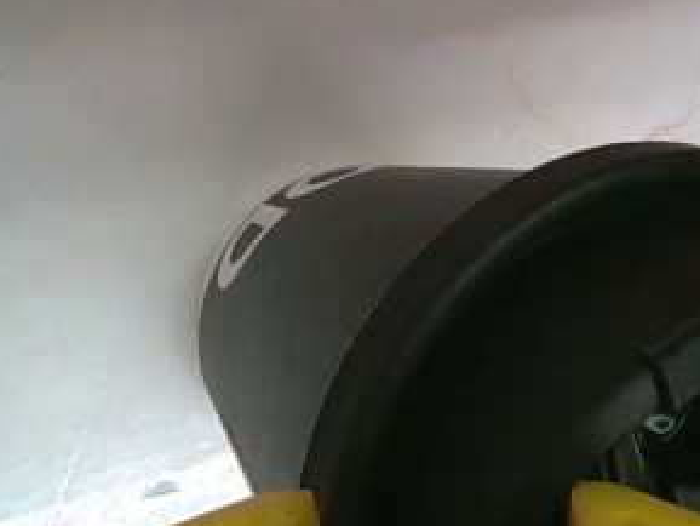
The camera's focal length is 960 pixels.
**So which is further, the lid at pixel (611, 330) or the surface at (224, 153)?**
the surface at (224, 153)

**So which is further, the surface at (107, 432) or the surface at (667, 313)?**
the surface at (107, 432)

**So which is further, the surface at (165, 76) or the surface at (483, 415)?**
the surface at (165, 76)

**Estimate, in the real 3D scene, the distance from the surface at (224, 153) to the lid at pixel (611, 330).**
11.9 cm

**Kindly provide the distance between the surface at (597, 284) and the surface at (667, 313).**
0.8 cm

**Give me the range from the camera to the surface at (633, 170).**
10.4 cm

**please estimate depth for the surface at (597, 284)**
9.7 cm

